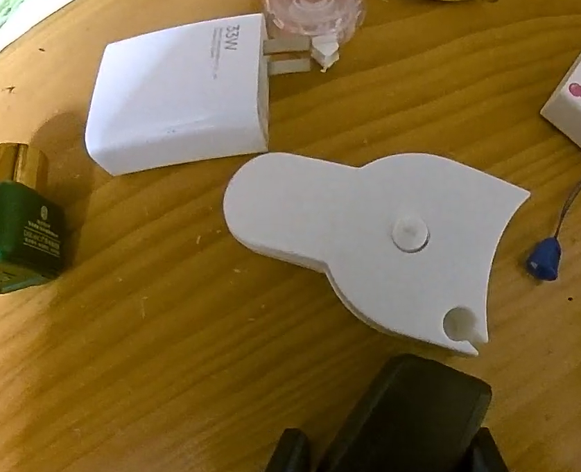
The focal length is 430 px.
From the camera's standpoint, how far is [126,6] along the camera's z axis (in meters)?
0.169

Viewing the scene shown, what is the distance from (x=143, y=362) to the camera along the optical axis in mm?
127

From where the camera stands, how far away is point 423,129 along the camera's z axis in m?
0.140

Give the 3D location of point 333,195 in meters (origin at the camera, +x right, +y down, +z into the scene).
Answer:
(0.012, -0.011, 0.116)

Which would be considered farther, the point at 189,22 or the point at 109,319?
the point at 189,22

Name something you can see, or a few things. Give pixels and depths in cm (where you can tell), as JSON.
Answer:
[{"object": "white charger", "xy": [181, 96], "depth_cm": 12.0}, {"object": "black plug adapter", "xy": [399, 457], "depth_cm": 9.0}, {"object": "green bottle", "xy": [4, 228]}, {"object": "flat white holder", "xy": [382, 242], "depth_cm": 11.1}]

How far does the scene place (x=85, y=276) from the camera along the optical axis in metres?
0.136

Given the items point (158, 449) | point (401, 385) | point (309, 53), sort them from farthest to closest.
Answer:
point (309, 53), point (158, 449), point (401, 385)

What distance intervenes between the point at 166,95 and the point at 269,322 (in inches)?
2.99

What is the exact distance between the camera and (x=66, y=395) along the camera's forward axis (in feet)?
0.415

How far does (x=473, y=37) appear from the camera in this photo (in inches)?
5.93

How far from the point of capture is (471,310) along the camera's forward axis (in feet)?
0.342

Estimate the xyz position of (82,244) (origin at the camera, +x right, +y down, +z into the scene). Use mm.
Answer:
(-74, -1, 139)

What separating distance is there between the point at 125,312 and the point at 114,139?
55 mm

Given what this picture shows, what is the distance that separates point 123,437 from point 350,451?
0.077 m

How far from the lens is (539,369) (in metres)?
0.116

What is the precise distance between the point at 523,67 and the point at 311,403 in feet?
0.495

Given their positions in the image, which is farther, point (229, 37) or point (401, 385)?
point (229, 37)
